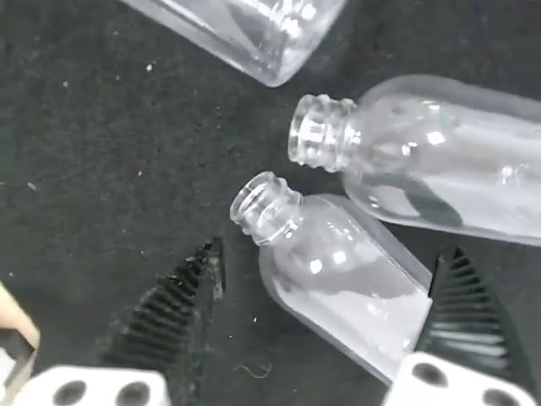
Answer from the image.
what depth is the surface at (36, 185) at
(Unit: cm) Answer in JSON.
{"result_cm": 12.6}

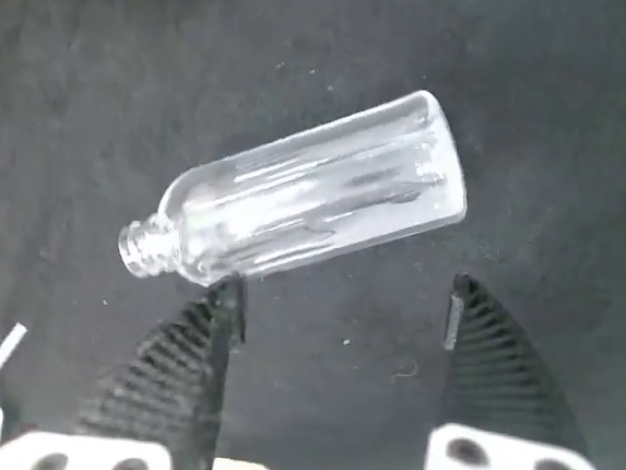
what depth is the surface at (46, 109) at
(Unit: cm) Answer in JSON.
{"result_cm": 17.0}

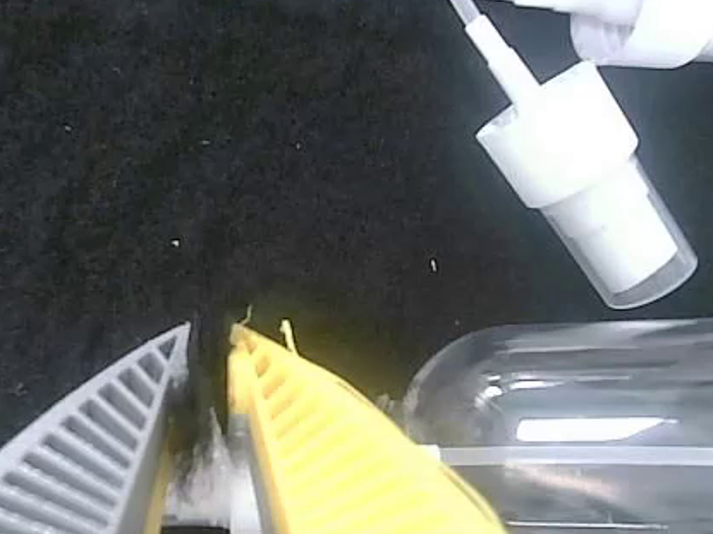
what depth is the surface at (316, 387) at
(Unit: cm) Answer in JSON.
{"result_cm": 11.6}

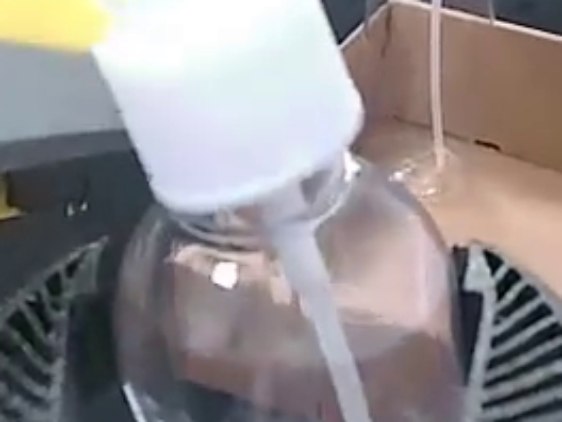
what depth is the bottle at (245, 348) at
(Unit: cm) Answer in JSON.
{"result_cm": 11.3}

